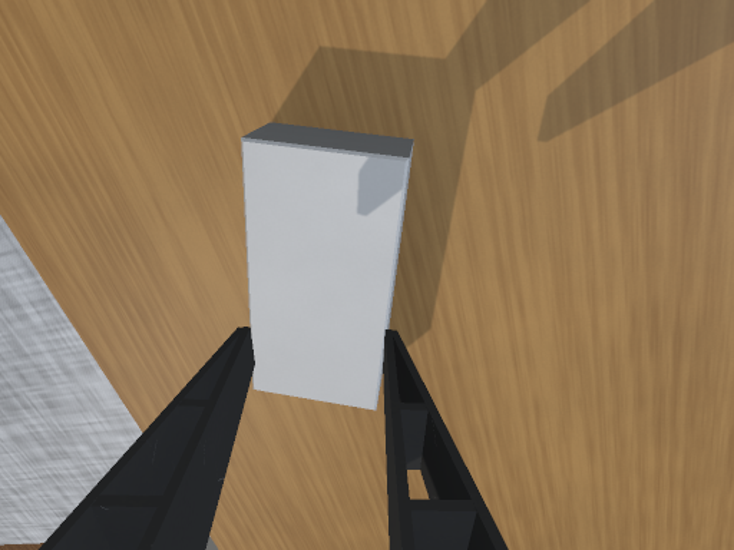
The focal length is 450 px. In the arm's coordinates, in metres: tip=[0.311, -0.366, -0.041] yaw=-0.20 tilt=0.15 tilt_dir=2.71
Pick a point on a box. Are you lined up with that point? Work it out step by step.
Box: pixel (321, 257)
Where the gripper would land: (342, 285)
Offset right in the picture ≈ -0.006 m
Offset up in the picture ≈ 0.009 m
Picture right, in the arm's axes = (cos(yaw), sin(yaw)) = (cos(-0.20), sin(-0.20)) = (0.980, -0.199)
Picture up, in the arm's axes = (-sin(yaw), cos(yaw)) = (0.199, 0.980)
Move = offset right · picture right + offset up · picture up = -0.006 · (0.980, -0.199) + 0.009 · (0.199, 0.980) = (-0.004, 0.010) m
Goal = tip + move = (0.311, -0.366) + (-0.004, 0.010) = (0.307, -0.356) m
Distance to move = √((-0.004)² + 0.010²) = 0.011 m
Lined up (within 0.02 m)? 0.011 < 0.02, so yes
